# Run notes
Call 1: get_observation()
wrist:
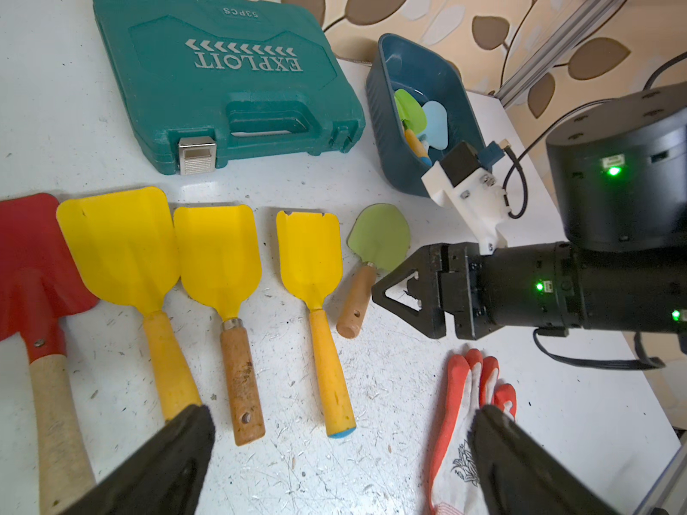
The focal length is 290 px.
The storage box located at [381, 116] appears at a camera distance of 40.7 cm.
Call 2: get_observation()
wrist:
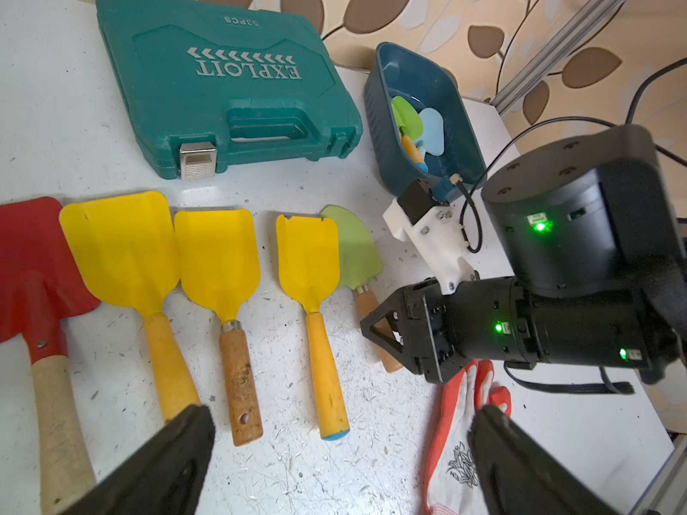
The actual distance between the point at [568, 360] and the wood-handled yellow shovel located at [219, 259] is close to 27.7 cm.
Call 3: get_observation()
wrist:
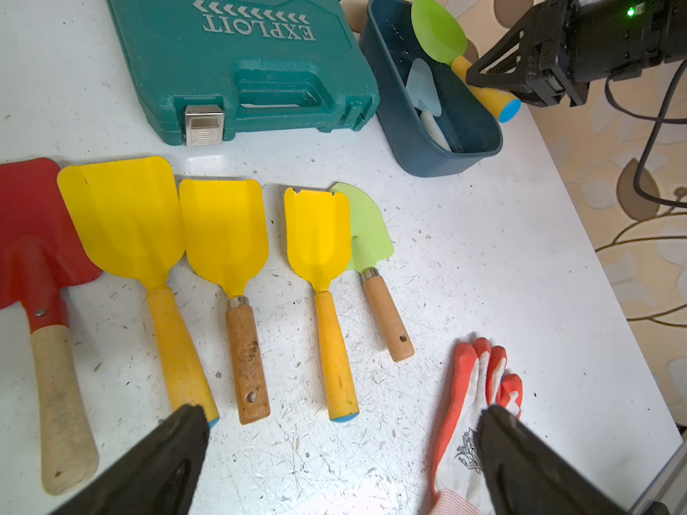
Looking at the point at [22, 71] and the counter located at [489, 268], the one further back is the counter located at [489, 268].
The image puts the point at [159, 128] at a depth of 24.8 cm.
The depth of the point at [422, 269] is 35.3 cm.
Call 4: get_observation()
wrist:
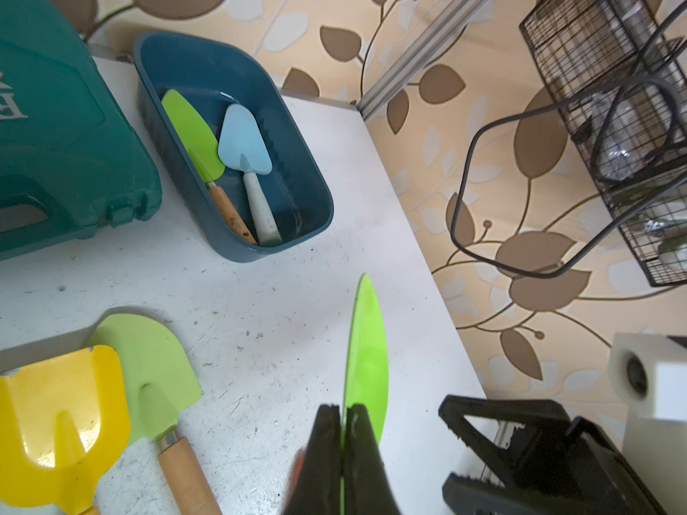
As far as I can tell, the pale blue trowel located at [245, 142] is 38.5 cm from the camera.
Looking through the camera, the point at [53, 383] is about 19.9 cm away.
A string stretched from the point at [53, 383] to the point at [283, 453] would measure 20.3 cm.
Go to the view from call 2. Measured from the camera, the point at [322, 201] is 36.0 cm away.
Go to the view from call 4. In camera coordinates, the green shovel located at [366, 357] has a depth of 13.8 cm.
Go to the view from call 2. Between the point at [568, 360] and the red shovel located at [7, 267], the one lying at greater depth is the red shovel located at [7, 267].
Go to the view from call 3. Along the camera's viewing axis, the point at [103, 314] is 20.8 cm out.
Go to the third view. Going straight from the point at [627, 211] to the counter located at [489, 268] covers 39.4 cm.
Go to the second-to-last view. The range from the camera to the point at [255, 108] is 28.1 cm.
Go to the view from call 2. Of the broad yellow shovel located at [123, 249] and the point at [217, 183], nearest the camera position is the broad yellow shovel located at [123, 249].
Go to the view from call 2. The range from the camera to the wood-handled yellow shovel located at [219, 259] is 26.9 cm.
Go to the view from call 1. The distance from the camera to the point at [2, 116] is 24.0 cm.
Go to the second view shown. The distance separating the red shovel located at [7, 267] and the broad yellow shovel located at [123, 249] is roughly 6.9 cm.
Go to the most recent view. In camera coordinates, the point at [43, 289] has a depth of 22.3 cm.
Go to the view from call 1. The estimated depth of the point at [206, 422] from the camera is 9.2 cm.
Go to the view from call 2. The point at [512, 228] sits 15.7 cm from the camera.
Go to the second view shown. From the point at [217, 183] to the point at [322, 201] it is 12.1 cm.
